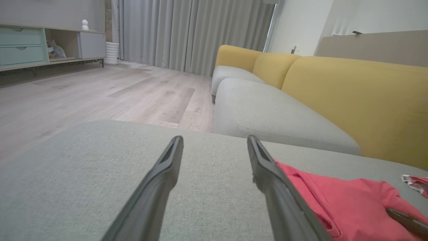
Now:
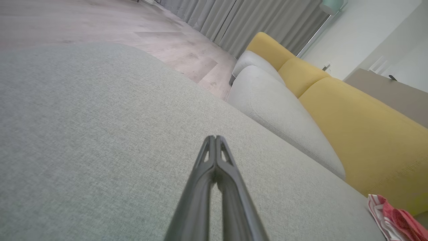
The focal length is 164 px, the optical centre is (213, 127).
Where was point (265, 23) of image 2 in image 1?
[223, 36]
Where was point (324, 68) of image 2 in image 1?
[292, 51]
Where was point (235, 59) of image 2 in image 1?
[210, 77]
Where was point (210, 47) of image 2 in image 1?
[183, 77]
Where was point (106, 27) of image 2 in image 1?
[79, 103]
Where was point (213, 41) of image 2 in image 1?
[184, 71]
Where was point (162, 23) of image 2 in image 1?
[131, 76]
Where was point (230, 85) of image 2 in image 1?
[213, 104]
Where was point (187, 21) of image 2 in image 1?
[154, 64]
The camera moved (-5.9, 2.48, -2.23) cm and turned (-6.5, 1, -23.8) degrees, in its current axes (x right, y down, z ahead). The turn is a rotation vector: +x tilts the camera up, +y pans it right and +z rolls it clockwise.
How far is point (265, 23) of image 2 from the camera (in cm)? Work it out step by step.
In image 1: (223, 36)
Lens distortion: small
With the camera's turn undone = (223, 36) rotated by (6.5, -1, 23.8) degrees = (263, 23)
Disparity in x = 263 − 265 = -2 px, too small to triangulate
Estimated depth ≈ 306.2 cm
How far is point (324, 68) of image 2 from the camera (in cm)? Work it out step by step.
In image 1: (292, 51)
Lens distortion: small
With the camera's turn undone = (292, 51) rotated by (6.5, -1, 23.8) degrees = (321, 69)
Disparity in x = 321 − 324 = -3 px, too small to triangulate
Estimated depth ≈ 204.5 cm
